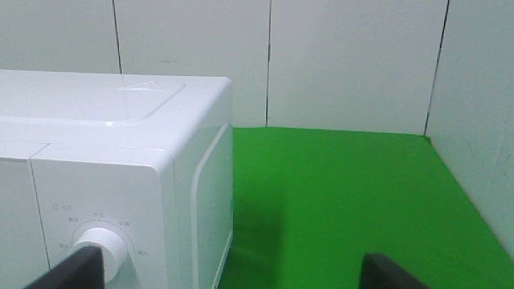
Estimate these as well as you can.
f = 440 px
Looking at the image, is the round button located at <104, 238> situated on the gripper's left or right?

Left

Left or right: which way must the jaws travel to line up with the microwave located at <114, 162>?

Left

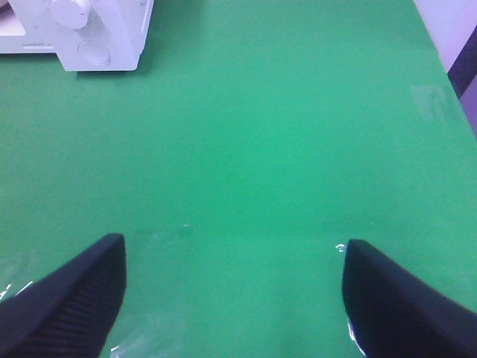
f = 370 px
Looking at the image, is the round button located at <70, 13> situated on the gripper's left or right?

Left

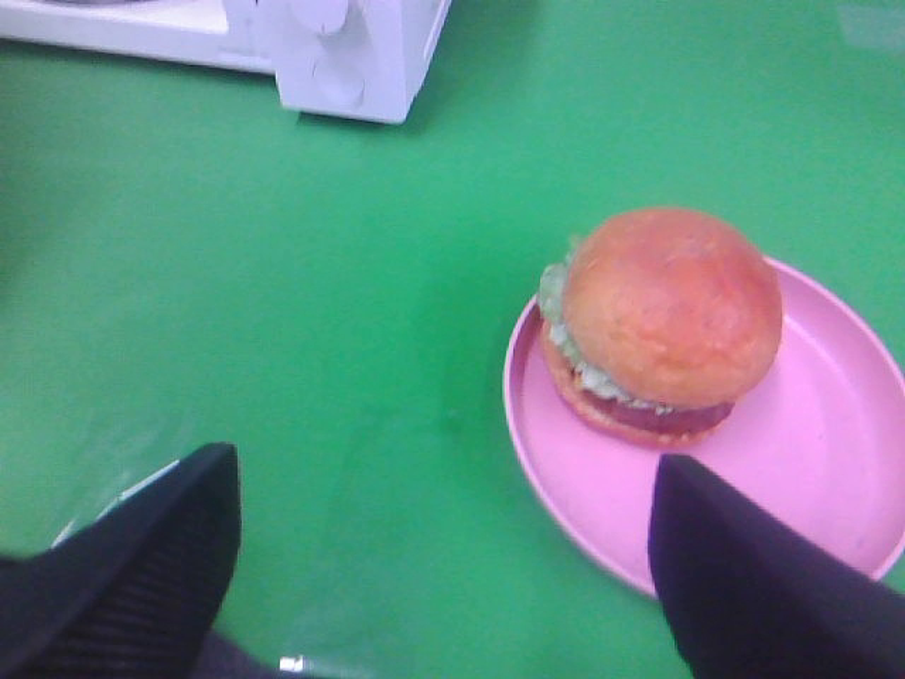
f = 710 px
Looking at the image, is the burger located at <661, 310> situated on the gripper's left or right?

Right

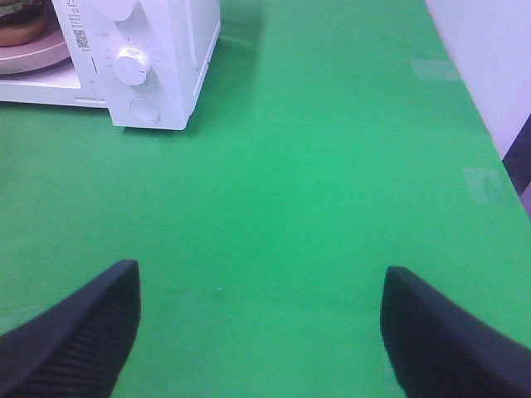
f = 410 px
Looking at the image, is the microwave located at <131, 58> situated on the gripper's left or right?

Left

